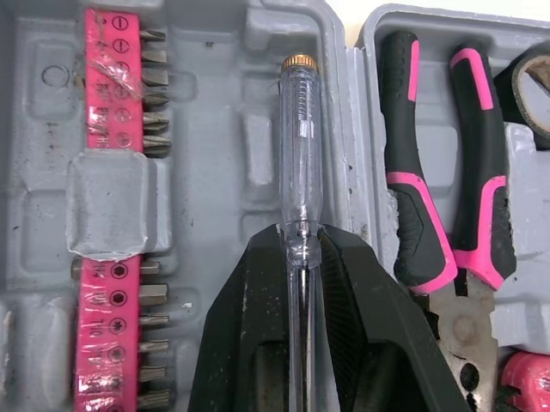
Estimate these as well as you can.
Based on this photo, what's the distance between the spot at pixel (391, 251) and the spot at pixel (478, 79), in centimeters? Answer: 8 cm
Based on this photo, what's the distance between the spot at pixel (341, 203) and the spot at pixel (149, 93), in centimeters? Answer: 7 cm
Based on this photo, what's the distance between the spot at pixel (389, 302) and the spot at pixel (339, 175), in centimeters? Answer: 5 cm
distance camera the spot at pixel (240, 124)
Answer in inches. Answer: 4 in
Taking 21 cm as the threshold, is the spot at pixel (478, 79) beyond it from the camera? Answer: no
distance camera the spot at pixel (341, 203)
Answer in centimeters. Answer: 11 cm
